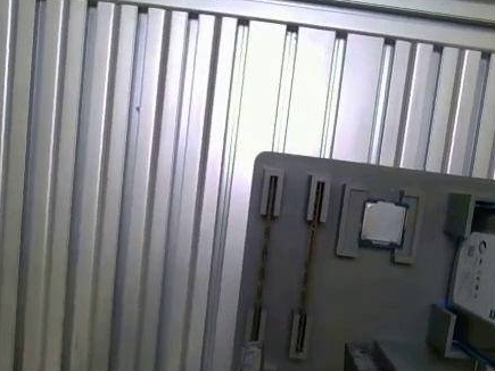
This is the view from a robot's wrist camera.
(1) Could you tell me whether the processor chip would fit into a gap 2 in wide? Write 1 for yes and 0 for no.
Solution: 1
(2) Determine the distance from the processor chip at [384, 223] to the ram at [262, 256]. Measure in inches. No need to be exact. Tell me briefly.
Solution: 4 in or so.
